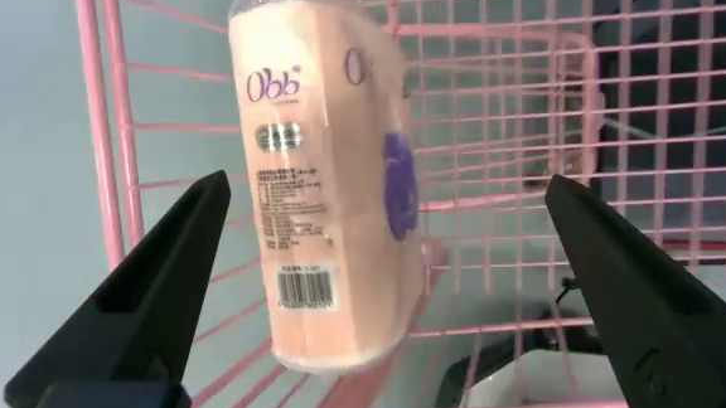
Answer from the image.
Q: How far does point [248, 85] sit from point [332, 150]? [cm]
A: 5.5 centimeters
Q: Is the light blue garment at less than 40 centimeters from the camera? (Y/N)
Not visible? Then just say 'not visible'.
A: not visible
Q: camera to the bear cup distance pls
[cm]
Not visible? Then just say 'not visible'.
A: not visible
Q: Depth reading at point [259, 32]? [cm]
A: 20.7 centimeters
